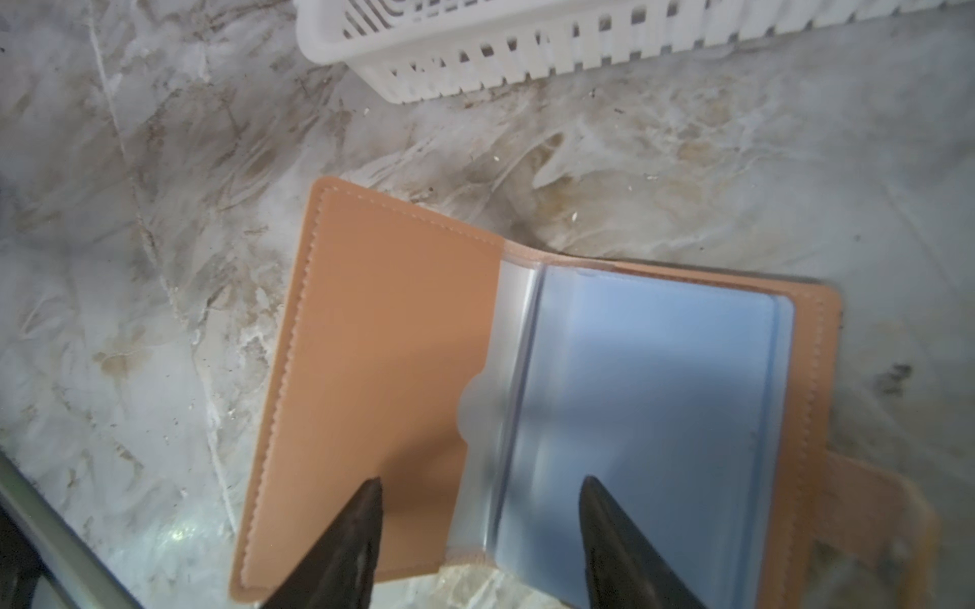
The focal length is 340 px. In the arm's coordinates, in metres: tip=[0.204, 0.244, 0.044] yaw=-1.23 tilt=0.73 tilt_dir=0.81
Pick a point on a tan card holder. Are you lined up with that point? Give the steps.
Tan card holder: at (384, 339)
Spot straight below the gripper: (506, 475)
Gap right in the image ≈ -0.022 m
Gap up in the image ≈ 0.041 m
Image right, in the arm's axes = (cos(yaw), sin(yaw)) = (cos(-1.23), sin(-1.23)) = (0.334, -0.942)
Image up, in the arm's axes = (-sin(yaw), cos(yaw)) = (0.942, 0.334)
Move = gap right × image right + gap up × image up = -0.022 × (0.334, -0.942) + 0.041 × (0.942, 0.334) = (0.031, 0.034) m
Goal = tip + move = (0.204, 0.244) + (0.031, 0.034) = (0.235, 0.278) m
Distance to move = √(0.031² + 0.034²) = 0.046 m
Lined up (within 0.02 m)? 0.046 ≥ 0.02, so no
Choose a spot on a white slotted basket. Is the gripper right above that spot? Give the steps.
White slotted basket: at (424, 49)
Spot straight below the gripper: (506, 475)
Gap right in the image ≈ -0.018 m
Gap up in the image ≈ 0.133 m
Image right, in the arm's axes = (cos(yaw), sin(yaw)) = (cos(-1.23), sin(-1.23)) = (0.334, -0.942)
Image up, in the arm's axes = (-sin(yaw), cos(yaw)) = (0.942, 0.334)
Move = gap right × image right + gap up × image up = -0.018 × (0.334, -0.942) + 0.133 × (0.942, 0.334) = (0.119, 0.061) m
Goal = tip + move = (0.204, 0.244) + (0.119, 0.061) = (0.323, 0.305) m
Distance to move = √(0.119² + 0.061²) = 0.134 m
Lined up (within 0.02 m)? 0.134 ≥ 0.02, so no
